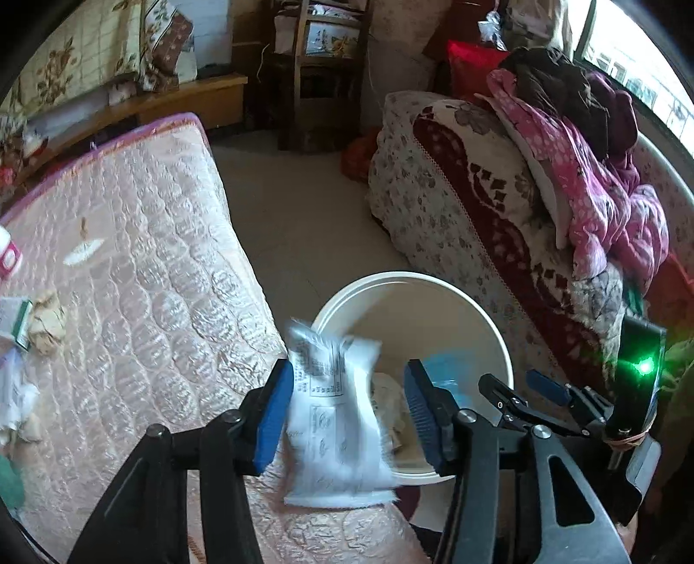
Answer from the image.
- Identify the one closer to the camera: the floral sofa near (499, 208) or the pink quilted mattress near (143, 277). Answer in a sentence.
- For the floral sofa near (499, 208) versus the pink quilted mattress near (143, 277), closer to the camera is the pink quilted mattress.
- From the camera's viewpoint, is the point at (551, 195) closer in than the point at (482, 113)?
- yes
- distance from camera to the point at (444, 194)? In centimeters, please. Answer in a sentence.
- From the lens, the point at (444, 194) is about 57.3 cm away.
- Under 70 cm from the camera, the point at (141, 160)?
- yes
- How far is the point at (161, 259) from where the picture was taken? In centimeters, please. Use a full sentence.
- The distance between the camera and the point at (161, 259) comes out to 20.4 cm.
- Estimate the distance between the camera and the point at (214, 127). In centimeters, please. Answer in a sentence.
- The distance from the camera to the point at (214, 127) is 100.7 cm.
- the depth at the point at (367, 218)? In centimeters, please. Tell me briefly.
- The point at (367, 218) is at a depth of 96.4 cm.
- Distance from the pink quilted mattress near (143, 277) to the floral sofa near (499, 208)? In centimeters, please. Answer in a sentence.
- The floral sofa near (499, 208) and the pink quilted mattress near (143, 277) are 58.6 cm apart.
